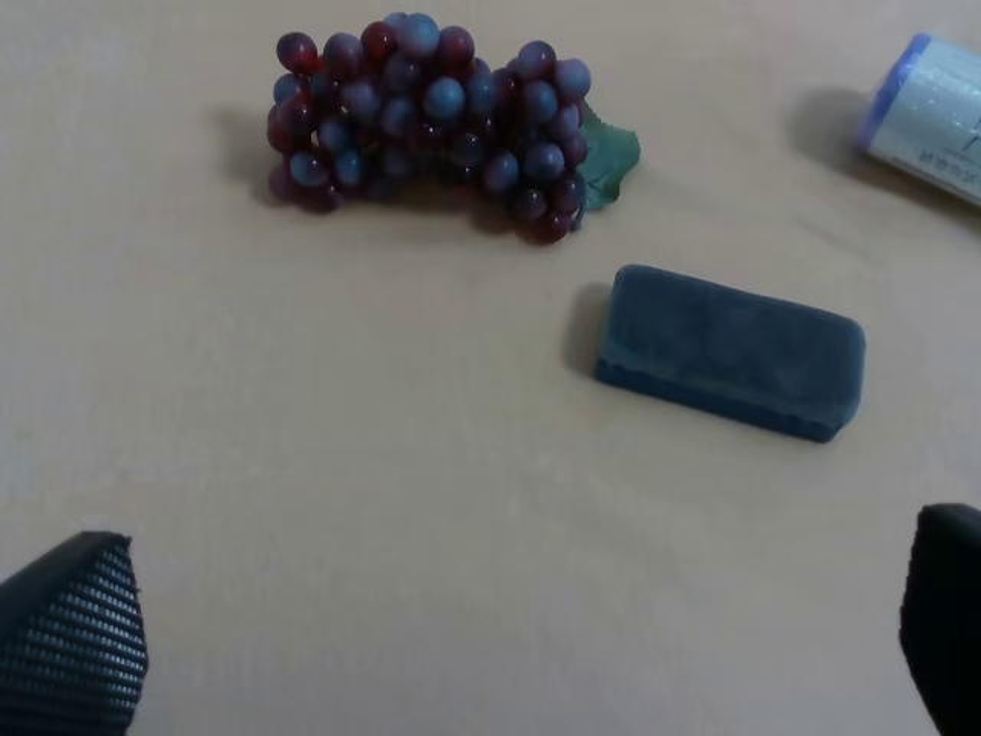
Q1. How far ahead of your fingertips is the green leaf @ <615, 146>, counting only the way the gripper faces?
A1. 37.3 cm

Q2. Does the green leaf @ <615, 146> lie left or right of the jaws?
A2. right

